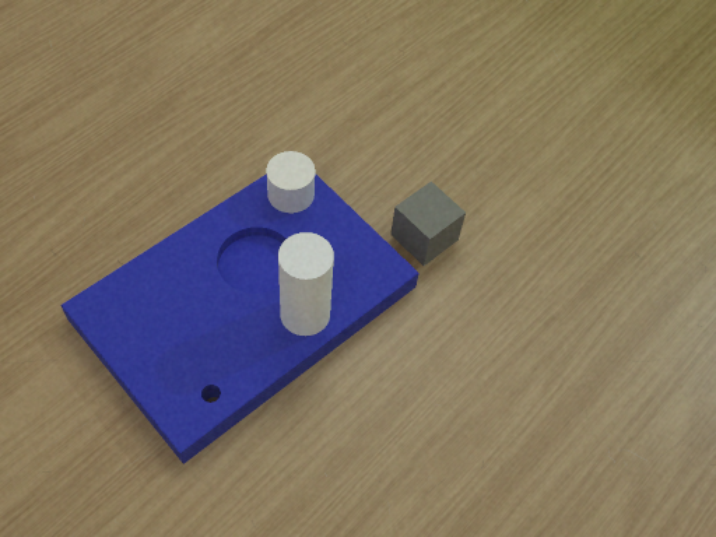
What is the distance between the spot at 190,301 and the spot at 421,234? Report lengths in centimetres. 12 cm
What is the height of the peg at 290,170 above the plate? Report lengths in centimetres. 2 cm
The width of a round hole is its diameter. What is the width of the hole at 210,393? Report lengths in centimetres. 1 cm
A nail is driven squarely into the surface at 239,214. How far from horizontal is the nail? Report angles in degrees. 90°
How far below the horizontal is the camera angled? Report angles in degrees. 58°
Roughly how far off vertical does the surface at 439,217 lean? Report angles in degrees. 90°
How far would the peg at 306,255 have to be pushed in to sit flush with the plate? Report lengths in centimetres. 5 cm
